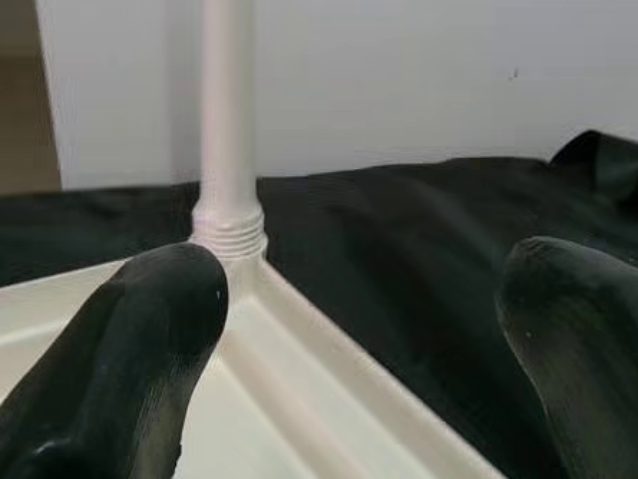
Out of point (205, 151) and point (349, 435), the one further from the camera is point (205, 151).
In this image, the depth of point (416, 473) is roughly 28.0cm.
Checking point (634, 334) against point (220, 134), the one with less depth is point (634, 334).
